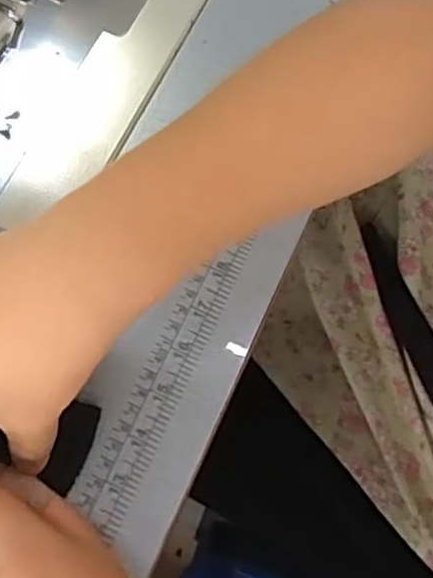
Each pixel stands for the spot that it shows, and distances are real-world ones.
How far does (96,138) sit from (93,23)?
3.55 inches

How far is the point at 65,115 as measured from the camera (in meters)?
0.399

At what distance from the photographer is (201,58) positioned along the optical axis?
0.412 m

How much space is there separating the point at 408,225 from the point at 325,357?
0.136 metres

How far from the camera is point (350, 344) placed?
0.520 metres

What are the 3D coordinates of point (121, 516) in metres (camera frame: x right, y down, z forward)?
(-0.050, 0.115, 0.352)

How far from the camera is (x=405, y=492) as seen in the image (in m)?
0.480

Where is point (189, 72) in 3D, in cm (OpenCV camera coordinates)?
(-1.8, -14.5, 40.9)

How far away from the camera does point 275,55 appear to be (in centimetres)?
26.5

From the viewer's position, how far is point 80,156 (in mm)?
393

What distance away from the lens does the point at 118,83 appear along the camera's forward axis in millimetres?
404

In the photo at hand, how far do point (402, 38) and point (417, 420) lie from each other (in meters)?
0.288

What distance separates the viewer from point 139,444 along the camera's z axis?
360 mm

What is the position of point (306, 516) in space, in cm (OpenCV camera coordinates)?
(7.0, 17.2, 53.1)

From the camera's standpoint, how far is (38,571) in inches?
10.03
